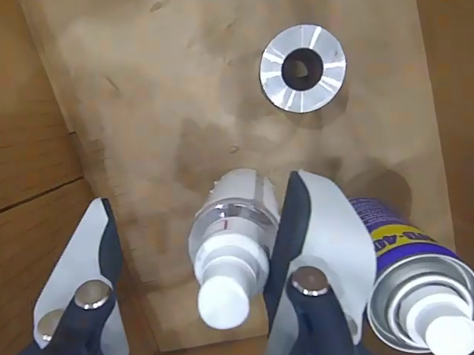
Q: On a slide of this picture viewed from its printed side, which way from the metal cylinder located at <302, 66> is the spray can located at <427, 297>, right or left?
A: right
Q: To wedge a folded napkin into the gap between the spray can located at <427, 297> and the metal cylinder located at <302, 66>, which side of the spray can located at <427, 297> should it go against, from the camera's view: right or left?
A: left
